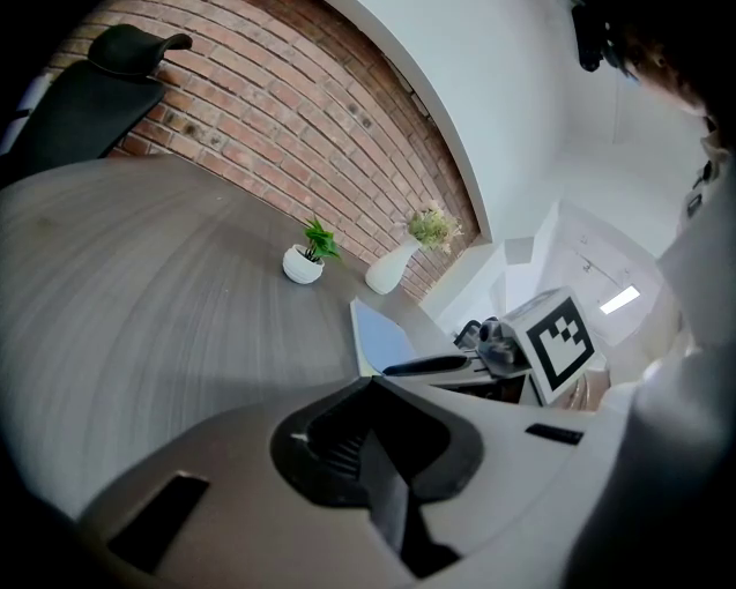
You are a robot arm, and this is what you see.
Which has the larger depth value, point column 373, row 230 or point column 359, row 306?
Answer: point column 373, row 230
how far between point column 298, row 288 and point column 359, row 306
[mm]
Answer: 130 mm
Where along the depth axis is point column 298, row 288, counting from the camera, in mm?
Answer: 239 mm
